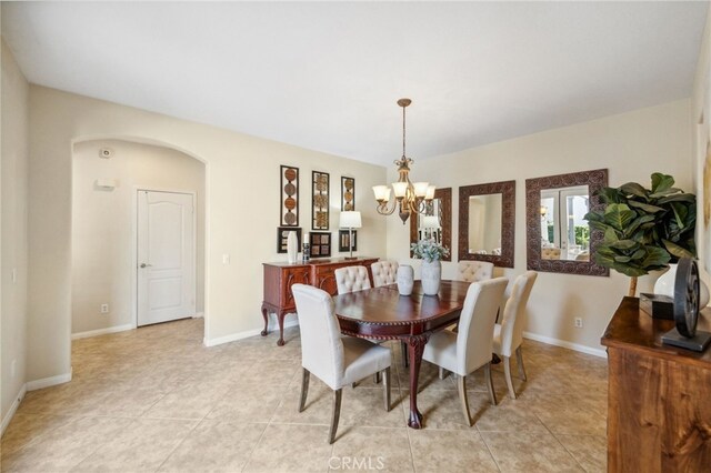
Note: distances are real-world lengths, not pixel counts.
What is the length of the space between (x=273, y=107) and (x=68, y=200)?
6.74 feet

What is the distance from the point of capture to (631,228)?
2.42 m

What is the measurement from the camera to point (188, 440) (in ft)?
6.27

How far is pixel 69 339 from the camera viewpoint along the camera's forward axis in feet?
8.73

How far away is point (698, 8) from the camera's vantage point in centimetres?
166

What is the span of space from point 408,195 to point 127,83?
2658mm

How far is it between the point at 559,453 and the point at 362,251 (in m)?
3.66

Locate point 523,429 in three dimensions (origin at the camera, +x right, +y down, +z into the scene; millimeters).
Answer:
(1167, 1337, 2025)

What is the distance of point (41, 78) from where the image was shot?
2.42m

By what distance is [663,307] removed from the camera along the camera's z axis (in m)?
1.37

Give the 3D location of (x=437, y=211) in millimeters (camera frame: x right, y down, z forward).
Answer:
(1306, -400, 4672)

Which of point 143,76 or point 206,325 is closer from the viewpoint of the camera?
point 143,76

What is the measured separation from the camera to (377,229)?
17.6 feet

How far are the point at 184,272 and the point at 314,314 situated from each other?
11.7ft

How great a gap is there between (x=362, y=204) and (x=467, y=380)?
3.20m

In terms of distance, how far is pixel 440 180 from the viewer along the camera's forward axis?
4672mm

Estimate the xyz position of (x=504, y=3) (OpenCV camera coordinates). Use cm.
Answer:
(83, -129, 162)

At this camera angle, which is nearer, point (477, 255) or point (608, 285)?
point (608, 285)

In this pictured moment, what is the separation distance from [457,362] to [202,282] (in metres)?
4.13

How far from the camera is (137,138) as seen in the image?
3062 mm

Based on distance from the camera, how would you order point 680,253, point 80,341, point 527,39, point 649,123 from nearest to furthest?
point 527,39, point 680,253, point 649,123, point 80,341

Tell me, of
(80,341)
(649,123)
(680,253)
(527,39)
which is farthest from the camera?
(80,341)

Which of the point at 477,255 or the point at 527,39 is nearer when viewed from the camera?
the point at 527,39
